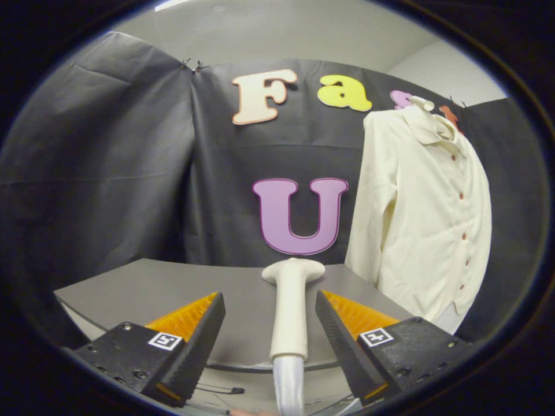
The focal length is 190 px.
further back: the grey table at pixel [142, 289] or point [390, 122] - Point [390, 122]
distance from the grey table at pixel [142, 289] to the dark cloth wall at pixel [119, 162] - 396 millimetres
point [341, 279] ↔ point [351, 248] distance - 80 millimetres
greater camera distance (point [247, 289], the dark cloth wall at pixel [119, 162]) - The dark cloth wall at pixel [119, 162]
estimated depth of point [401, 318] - 150 millimetres
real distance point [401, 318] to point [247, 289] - 233 millimetres
